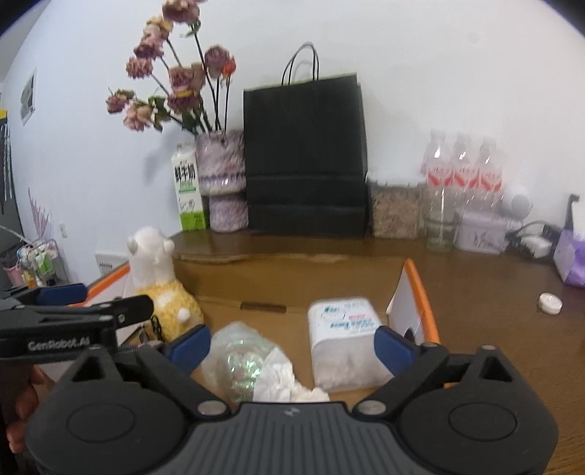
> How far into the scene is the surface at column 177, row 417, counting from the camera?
Around 49 mm
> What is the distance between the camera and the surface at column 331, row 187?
Around 511 mm
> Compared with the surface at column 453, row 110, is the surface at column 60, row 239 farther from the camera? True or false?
True
